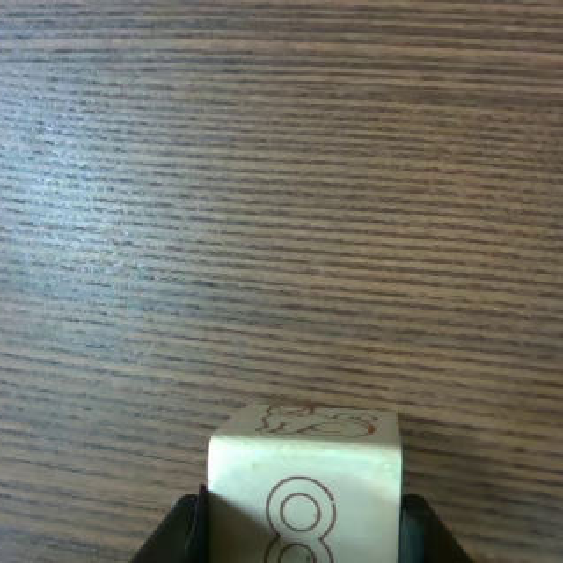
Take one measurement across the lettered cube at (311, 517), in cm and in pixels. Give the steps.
Actual span: about 2.9 cm
Edge pixels: (212, 512), (398, 523)
Apparent span = sqrt((398 - 212)^2 + (523 - 512)^2) = 186 px
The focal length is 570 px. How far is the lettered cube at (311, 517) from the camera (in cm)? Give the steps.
Distance from the camera = focal length * actual span / apparent span = 570 * 2.9 / 186 = 8.9 cm
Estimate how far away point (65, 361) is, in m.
0.124
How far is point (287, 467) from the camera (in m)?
0.087
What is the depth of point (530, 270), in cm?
11.1
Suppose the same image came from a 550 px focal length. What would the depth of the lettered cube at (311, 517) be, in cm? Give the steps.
Distance from the camera = focal length * actual span / apparent span = 550 * 2.9 / 186 = 8.6 cm
